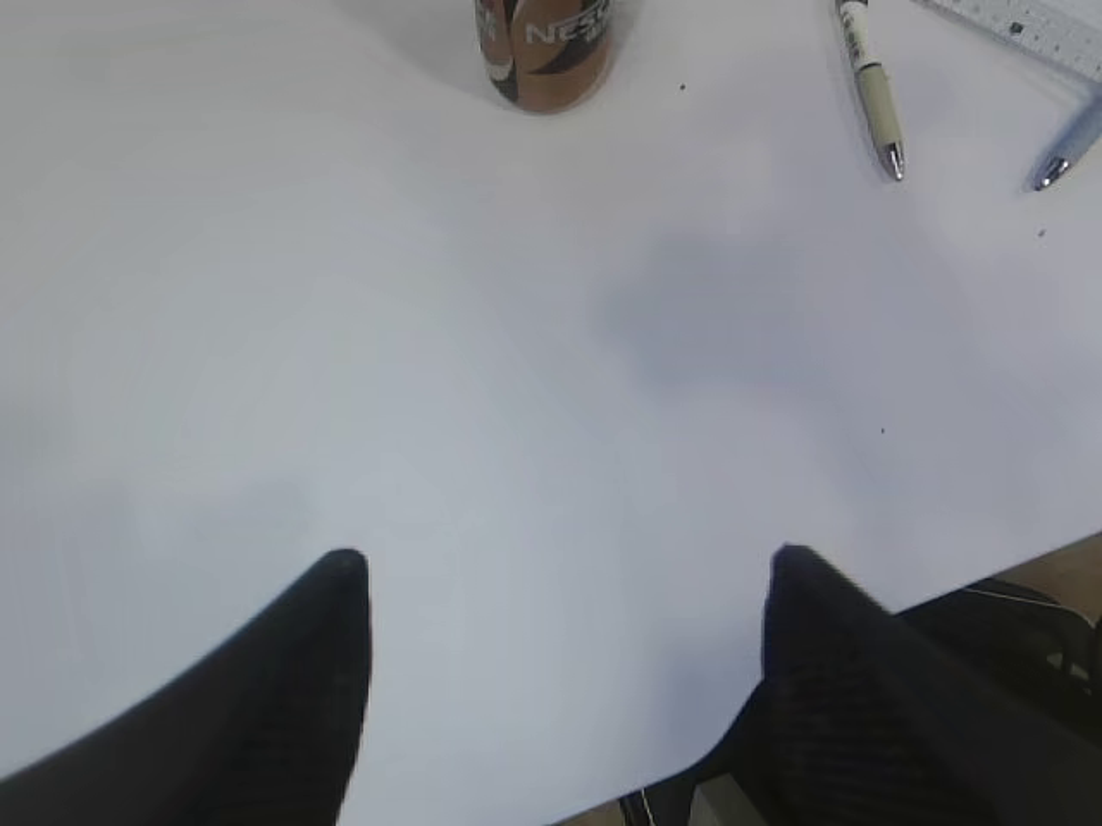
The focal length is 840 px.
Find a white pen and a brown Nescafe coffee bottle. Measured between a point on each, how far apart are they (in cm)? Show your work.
White pen: pixel (870, 76), depth ≈ 38.7 cm
Brown Nescafe coffee bottle: pixel (544, 47), depth ≈ 33.5 cm
Difference in the image plane ≈ 14.7 cm
Depth difference = 38.7 - 33.5 = 5.2 cm
Straight-line distance = √(difference in the image plane² + depth difference²) = √(14.7² + 5.2²) = 15.6 cm
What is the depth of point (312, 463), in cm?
36.3
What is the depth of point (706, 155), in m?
0.390
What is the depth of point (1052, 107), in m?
0.392
